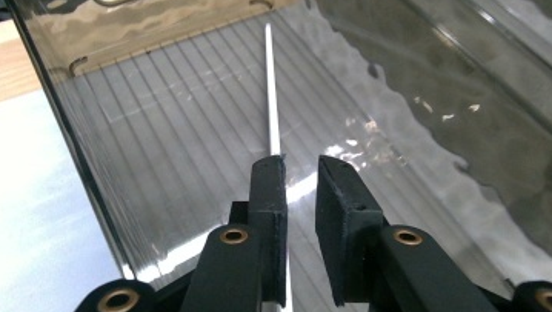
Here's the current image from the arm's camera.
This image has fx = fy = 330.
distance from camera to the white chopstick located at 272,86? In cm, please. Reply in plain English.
Maybe 21.6 centimeters.

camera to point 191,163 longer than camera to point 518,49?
Yes.

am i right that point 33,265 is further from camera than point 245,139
No.

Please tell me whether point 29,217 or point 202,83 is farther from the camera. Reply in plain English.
Point 202,83 is farther.

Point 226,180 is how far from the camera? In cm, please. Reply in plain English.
18.6 centimeters or so.

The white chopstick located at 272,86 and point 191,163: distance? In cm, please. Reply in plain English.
The distance is about 7.3 centimeters.

